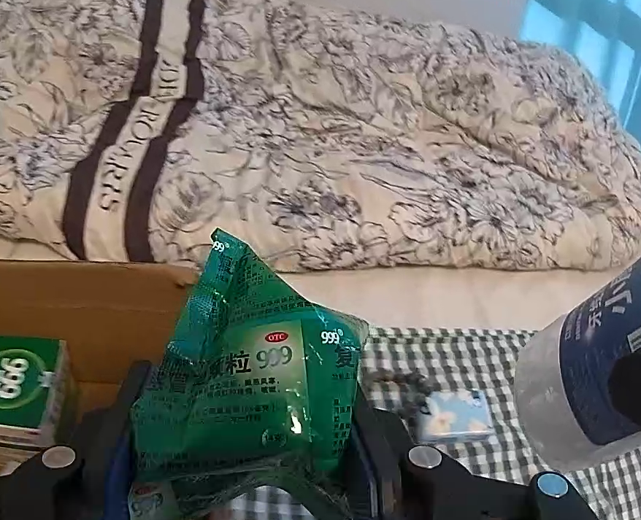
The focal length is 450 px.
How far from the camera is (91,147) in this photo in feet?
1.865

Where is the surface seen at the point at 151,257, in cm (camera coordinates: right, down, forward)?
(-20.8, -0.4, 52.8)

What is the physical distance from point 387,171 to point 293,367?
56.3 centimetres

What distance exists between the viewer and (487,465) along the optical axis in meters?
0.379

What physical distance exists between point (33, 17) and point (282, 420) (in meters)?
0.856

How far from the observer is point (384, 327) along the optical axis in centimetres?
51.1

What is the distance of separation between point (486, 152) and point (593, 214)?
8.37 inches

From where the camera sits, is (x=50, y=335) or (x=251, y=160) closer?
(x=50, y=335)

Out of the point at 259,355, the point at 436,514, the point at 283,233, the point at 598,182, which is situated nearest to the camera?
the point at 436,514

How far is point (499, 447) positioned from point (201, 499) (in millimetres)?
396

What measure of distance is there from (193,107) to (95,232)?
29.7cm

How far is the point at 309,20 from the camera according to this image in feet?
2.747

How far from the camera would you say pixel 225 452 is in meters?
0.083

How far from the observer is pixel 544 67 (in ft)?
2.572

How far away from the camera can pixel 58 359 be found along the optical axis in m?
0.309

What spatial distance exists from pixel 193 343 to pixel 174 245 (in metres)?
0.454

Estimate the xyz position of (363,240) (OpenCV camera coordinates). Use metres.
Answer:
(0.053, -0.024, 0.553)

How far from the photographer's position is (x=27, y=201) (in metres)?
0.480

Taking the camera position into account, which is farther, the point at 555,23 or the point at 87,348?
the point at 555,23

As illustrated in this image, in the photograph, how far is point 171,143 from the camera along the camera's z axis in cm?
61.7

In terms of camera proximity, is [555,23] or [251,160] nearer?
[251,160]

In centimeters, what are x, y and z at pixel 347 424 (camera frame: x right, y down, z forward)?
(0.6, 3.5, 9.1)

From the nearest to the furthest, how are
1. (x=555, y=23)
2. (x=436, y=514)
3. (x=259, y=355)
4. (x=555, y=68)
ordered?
1. (x=436, y=514)
2. (x=259, y=355)
3. (x=555, y=68)
4. (x=555, y=23)
